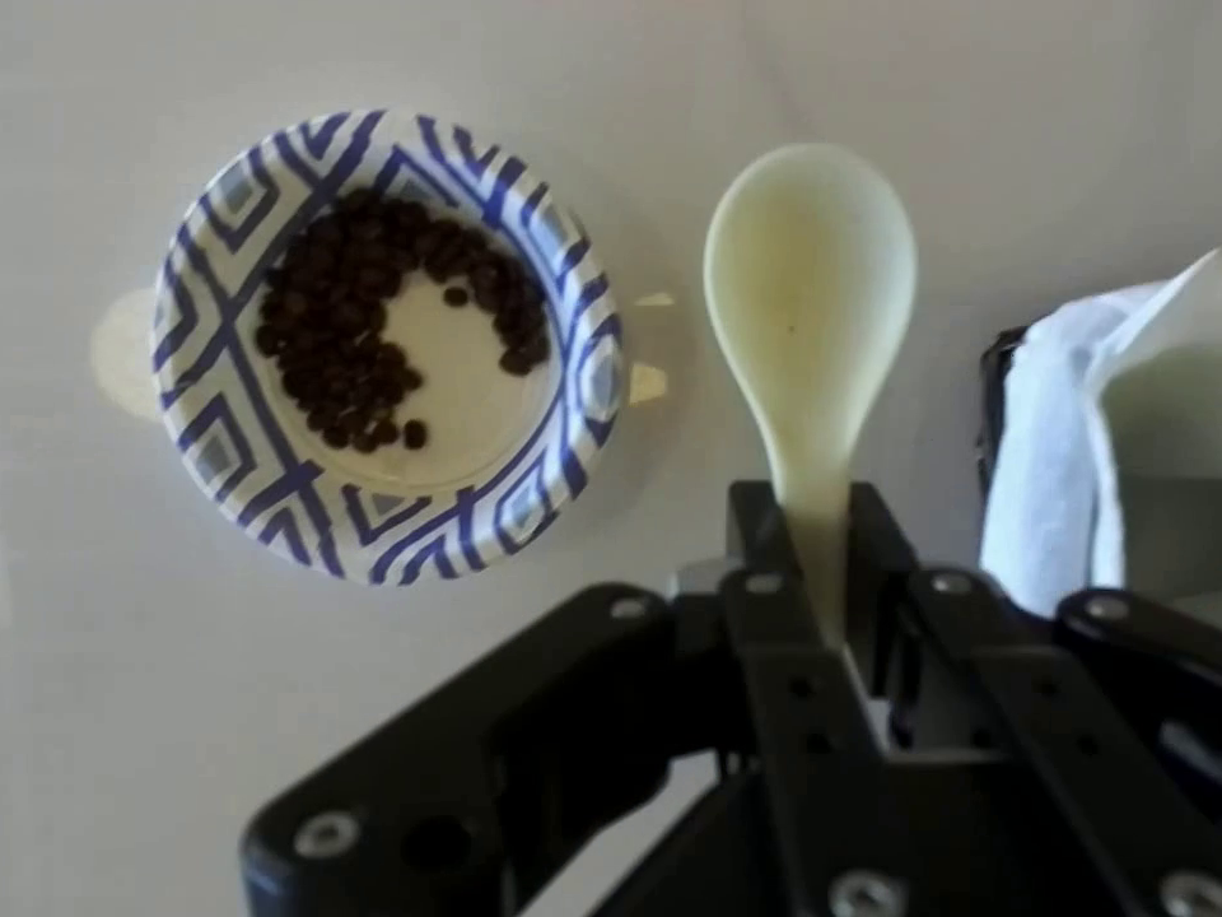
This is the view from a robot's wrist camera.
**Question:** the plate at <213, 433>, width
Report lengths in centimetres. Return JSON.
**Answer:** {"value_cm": 14.9}

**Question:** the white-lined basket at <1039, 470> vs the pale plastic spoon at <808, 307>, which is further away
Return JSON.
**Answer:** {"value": "white-lined basket"}

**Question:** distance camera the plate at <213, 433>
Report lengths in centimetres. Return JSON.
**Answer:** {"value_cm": 30.2}

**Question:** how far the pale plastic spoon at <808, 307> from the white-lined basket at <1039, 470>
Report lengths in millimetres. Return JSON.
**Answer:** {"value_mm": 107}

